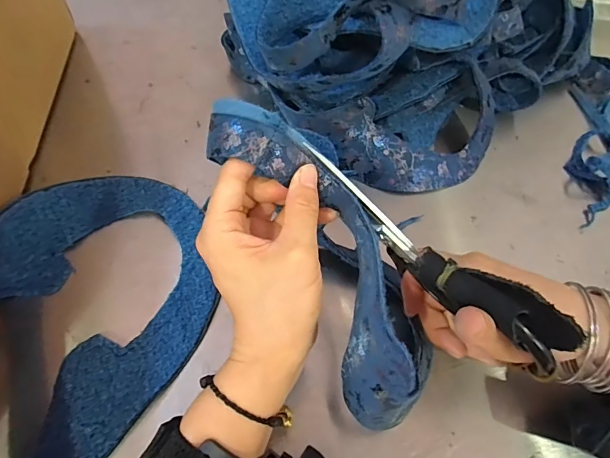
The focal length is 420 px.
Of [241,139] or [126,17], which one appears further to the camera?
[126,17]

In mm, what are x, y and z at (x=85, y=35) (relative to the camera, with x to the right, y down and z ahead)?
(-268, -235, 509)

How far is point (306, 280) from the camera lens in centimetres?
21.5

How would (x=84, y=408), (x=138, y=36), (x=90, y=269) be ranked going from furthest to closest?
(x=138, y=36)
(x=90, y=269)
(x=84, y=408)

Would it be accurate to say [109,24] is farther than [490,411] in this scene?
Yes

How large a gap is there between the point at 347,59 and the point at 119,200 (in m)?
0.27

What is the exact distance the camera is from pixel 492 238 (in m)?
0.39

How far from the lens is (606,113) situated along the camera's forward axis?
0.47 metres

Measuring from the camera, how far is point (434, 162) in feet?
1.31

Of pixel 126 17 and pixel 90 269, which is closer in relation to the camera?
pixel 90 269

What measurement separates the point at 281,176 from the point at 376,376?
12.2cm

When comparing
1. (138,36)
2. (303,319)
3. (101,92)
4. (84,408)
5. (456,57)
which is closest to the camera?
(303,319)

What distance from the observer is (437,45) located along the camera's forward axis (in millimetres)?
358

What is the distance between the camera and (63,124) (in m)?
0.43

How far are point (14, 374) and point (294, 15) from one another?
0.39m

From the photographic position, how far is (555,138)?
0.47m

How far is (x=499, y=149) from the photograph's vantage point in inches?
17.48

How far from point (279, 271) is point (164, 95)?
33.6cm

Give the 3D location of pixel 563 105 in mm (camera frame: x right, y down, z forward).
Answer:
(312, -148, 502)

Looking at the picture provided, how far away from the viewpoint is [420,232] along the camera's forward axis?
380 millimetres

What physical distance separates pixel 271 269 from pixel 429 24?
0.27 meters

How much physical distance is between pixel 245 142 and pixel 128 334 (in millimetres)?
186

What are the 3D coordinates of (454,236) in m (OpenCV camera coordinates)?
(0.137, 0.007, 0.381)
